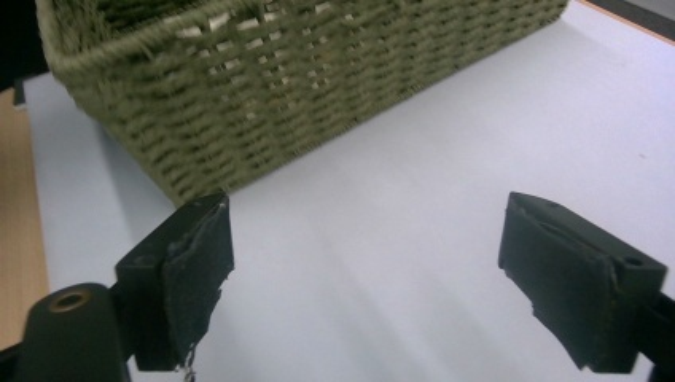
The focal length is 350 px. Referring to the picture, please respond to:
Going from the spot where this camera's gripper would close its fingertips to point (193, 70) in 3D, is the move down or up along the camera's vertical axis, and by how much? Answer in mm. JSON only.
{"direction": "up", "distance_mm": 62}

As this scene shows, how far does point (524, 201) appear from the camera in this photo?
0.284 feet

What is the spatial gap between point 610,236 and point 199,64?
0.540 feet

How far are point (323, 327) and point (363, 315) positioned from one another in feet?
0.074

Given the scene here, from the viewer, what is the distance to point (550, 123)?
0.255 metres

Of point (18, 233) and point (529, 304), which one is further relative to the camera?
point (18, 233)

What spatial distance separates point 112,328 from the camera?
0.179 feet

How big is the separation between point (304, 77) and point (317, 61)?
11 mm

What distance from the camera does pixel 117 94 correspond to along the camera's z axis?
0.147m

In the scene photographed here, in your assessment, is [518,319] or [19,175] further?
[19,175]

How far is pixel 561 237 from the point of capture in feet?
0.243

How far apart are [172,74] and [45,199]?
0.174m

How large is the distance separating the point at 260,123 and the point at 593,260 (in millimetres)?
177

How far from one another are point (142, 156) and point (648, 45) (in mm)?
403

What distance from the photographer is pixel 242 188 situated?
240 mm

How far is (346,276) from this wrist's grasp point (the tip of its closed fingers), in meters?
0.099

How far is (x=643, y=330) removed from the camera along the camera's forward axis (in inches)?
2.51

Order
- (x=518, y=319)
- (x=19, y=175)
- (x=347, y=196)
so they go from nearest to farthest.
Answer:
1. (x=518, y=319)
2. (x=347, y=196)
3. (x=19, y=175)

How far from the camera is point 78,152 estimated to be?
0.882 feet

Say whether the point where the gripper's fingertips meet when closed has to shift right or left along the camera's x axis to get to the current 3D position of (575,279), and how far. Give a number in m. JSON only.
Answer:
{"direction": "right", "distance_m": 0.040}

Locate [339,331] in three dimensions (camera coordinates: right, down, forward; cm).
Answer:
(0.2, 7.6, 18.5)

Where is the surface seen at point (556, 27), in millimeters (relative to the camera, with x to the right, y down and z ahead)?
(204, -151, 319)

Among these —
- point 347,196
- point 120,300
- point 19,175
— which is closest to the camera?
point 120,300

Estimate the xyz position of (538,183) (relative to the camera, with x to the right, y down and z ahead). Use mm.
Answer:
(133, -4, 227)

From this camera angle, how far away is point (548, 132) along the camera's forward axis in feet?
0.821

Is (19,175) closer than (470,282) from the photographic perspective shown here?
No

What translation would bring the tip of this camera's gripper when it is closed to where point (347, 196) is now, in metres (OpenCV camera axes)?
(-0.002, -0.003, 0.119)
